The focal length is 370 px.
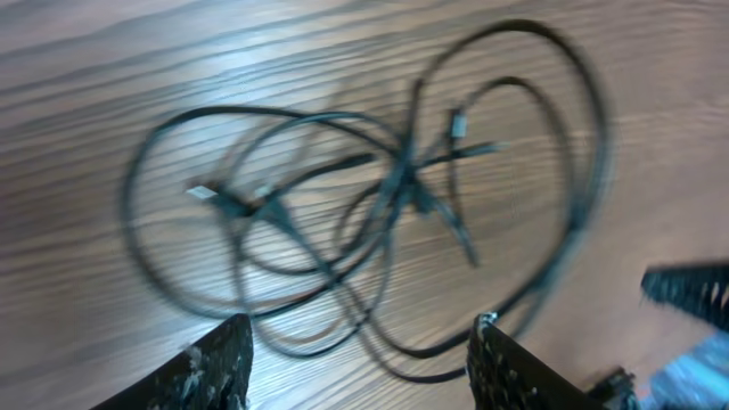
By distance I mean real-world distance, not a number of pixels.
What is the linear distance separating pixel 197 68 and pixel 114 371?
0.198 m

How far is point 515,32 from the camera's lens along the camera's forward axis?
0.321m

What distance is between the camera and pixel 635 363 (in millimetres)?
562

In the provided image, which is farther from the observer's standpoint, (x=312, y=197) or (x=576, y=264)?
(x=576, y=264)

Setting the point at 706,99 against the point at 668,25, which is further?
the point at 706,99

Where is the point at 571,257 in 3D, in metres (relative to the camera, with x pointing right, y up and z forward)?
(0.239, -0.060, 0.428)

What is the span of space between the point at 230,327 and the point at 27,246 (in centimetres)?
19.6

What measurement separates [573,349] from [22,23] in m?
0.594

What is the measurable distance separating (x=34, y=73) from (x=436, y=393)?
400mm

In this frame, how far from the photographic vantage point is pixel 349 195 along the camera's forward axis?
283mm

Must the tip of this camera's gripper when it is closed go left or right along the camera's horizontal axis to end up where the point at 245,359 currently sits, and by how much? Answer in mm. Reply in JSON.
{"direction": "left", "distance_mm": 29}

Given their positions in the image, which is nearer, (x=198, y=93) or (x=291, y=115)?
(x=198, y=93)

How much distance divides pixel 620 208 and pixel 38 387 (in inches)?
22.42

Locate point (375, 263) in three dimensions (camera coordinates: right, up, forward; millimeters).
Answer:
(8, -48, 307)

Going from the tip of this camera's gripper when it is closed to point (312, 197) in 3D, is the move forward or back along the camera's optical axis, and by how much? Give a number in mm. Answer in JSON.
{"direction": "forward", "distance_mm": 174}

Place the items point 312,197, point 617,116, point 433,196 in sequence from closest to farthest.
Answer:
point 312,197
point 433,196
point 617,116

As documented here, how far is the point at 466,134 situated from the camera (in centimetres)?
32.1

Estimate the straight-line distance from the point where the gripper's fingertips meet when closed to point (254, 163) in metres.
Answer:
0.179

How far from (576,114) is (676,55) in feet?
0.598

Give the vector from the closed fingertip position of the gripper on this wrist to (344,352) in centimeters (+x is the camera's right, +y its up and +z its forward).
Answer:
(-1.7, -9.0, 21.7)

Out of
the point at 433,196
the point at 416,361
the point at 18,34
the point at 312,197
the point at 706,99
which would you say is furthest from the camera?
the point at 706,99

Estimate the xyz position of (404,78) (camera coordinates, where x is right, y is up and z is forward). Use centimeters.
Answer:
(3.0, 9.8, 28.2)

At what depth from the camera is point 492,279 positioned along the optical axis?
0.376 m

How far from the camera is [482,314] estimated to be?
380mm

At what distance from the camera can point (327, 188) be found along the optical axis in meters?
0.274

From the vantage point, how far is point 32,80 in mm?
188

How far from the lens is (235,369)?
0.083 m
